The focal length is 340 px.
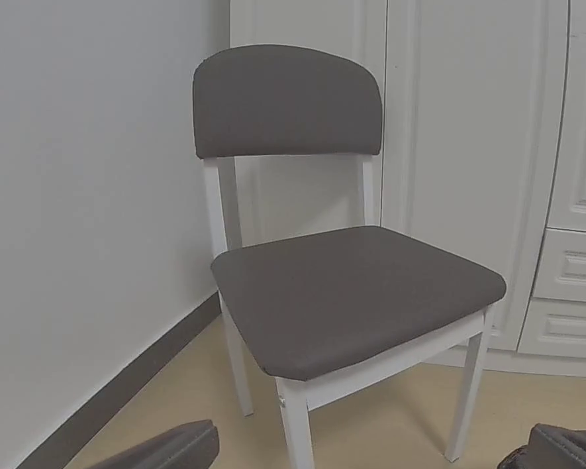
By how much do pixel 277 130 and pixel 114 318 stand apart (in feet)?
2.025

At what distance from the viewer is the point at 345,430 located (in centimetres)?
71.5

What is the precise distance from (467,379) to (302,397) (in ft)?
1.125

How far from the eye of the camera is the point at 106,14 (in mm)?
714

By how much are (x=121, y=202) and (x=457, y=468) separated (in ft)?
3.247

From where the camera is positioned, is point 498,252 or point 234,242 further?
point 234,242

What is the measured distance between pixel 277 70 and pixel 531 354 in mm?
942

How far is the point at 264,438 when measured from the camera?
717mm

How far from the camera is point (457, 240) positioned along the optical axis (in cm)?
75.6

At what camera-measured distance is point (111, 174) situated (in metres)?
0.813

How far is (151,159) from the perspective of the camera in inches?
36.50

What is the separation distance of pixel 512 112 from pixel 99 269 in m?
1.006

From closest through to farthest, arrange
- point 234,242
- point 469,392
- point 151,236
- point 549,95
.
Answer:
point 469,392 → point 549,95 → point 151,236 → point 234,242

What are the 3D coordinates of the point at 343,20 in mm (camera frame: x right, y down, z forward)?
(95, -489, 711)

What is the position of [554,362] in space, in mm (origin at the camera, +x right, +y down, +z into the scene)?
(720, 356, 737)

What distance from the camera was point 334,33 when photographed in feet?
2.387

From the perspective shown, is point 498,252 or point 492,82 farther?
point 498,252

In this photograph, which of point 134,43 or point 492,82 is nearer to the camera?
point 492,82

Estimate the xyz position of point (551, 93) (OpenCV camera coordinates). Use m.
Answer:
(0.535, -0.320, 0.574)

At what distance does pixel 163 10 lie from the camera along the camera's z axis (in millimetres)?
868

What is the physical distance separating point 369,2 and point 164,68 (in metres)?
0.579

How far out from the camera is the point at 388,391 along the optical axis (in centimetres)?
82.0

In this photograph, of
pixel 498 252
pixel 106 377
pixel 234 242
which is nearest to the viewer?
pixel 498 252
